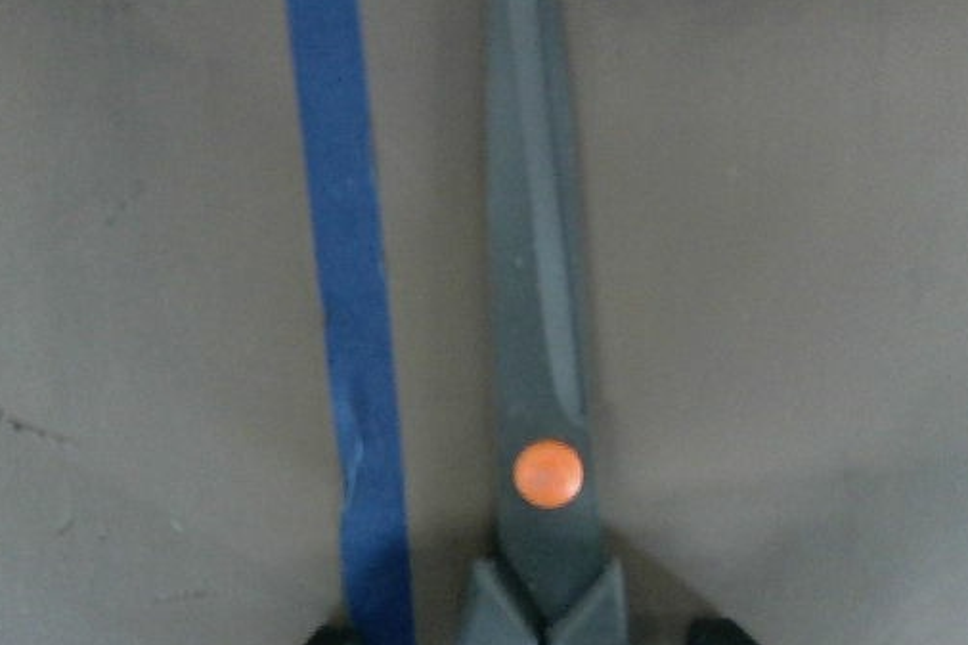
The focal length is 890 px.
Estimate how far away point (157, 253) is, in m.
0.128
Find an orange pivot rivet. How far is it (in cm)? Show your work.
Position in the image: (550, 464)
Opposite edges: (513, 473), (582, 473)
Size in the image = 582 − 513 = 69 px
Actual size ≈ 1.0 cm
Distance = focal length × actual size / size in the image = 890 × 1.0 / 69 = 12.9 cm
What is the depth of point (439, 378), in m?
0.133
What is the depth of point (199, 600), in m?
0.139
